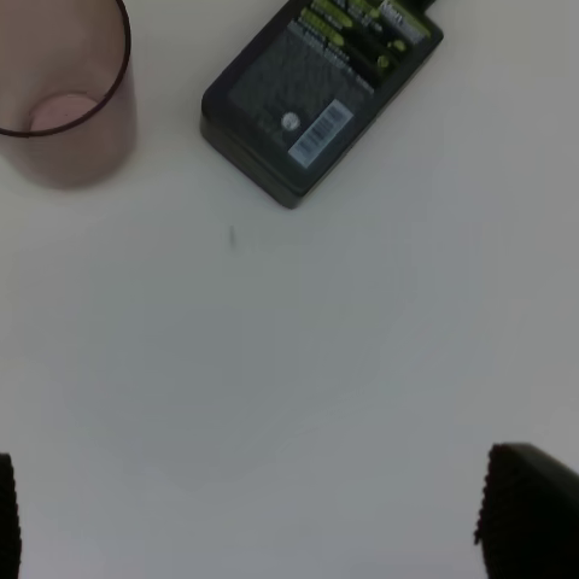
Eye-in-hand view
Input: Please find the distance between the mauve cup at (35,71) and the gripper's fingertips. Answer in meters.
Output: 0.253 m.
